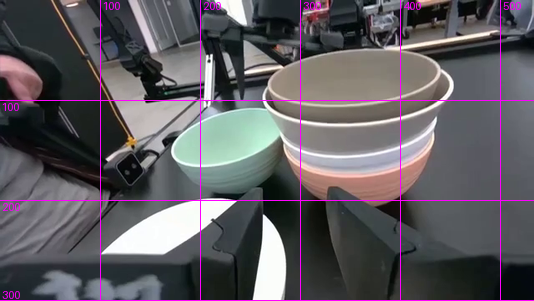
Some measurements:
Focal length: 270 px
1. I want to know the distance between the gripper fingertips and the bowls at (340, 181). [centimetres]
The gap is 10.2 centimeters.
